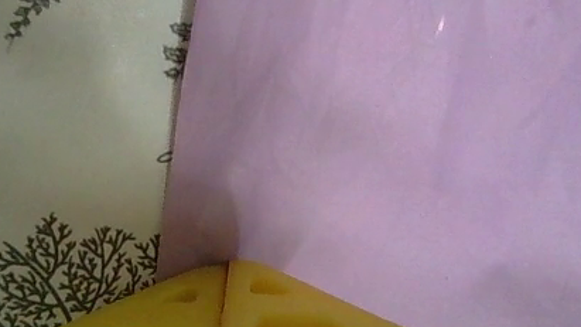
**Question:** The paper at <417, 31>, left or right of the fingertips, and how much?
**Answer:** Right by 36 mm

**Question:** What is the forward (approach-axis) distance from the jaw tips to the paper at <417, 31>?
**Answer:** Roughly 24 mm

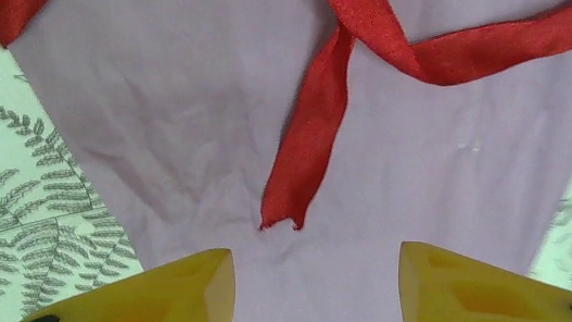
**Question:** The paper at <173, 66>, left or right of the fingertips, and how much?
**Answer:** Left by 47 mm

**Question:** What is the forward (approach-axis) distance from the jaw tips to the paper at <173, 66>?
**Answer:** Roughly 66 mm

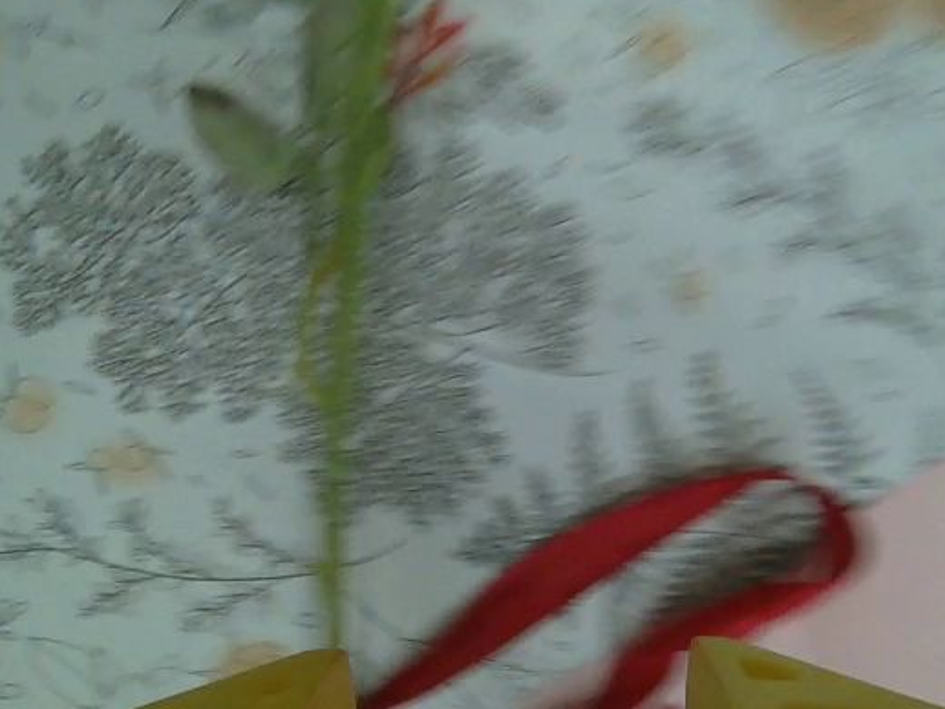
**Question:** The ribbon at <569, 578>, left or right of the fingertips, and how much?
**Answer:** Right by 17 mm

**Question:** What is the forward (approach-axis) distance from the jaw tips to the ribbon at <569, 578>?
**Answer:** Roughly 90 mm

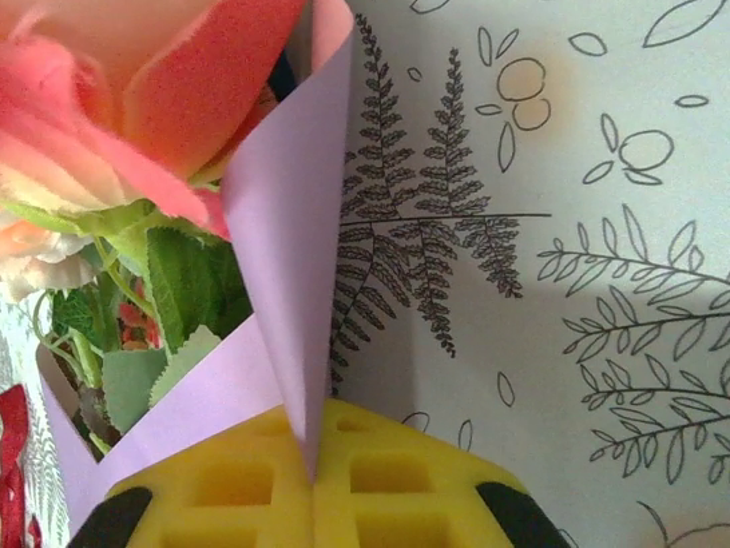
**Question:** The ribbon at <10, 469>, left or right of the fingertips, and how much?
**Answer:** Left by 214 mm

**Question:** What is the forward (approach-axis) distance from the jaw tips to the ribbon at <10, 469>?
**Answer:** Roughly 196 mm

